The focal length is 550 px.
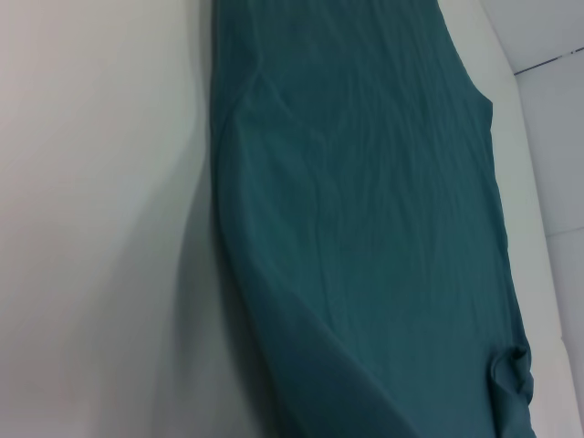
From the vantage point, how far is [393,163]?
0.440 m

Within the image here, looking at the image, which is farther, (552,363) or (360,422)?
(552,363)

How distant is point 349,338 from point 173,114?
0.512ft

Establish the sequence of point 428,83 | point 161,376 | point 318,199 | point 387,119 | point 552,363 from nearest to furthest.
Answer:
point 161,376 → point 318,199 → point 387,119 → point 428,83 → point 552,363

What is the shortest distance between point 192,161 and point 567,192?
945 millimetres

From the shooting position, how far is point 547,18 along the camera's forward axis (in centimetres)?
104.8

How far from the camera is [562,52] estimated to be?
43.92 inches

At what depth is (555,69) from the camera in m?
1.123

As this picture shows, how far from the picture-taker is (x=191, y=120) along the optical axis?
0.796 feet

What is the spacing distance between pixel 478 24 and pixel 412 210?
0.639 metres

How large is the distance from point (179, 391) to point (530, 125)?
1079mm

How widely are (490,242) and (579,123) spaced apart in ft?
1.823

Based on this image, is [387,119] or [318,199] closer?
[318,199]

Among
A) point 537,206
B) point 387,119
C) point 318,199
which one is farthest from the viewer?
point 537,206

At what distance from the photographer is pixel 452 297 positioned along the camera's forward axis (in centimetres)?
47.5

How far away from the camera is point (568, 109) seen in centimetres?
107.2

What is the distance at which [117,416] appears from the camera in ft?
0.574

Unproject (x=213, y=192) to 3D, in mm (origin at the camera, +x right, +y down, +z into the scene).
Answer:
(-31, -13, 242)

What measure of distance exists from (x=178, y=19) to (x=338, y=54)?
0.172 metres

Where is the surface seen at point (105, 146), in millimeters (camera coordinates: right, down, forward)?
(-64, -27, 199)

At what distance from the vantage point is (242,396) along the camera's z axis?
22.5cm

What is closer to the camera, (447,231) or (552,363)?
(447,231)

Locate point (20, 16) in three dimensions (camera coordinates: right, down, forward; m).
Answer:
(-0.087, -0.067, 0.183)
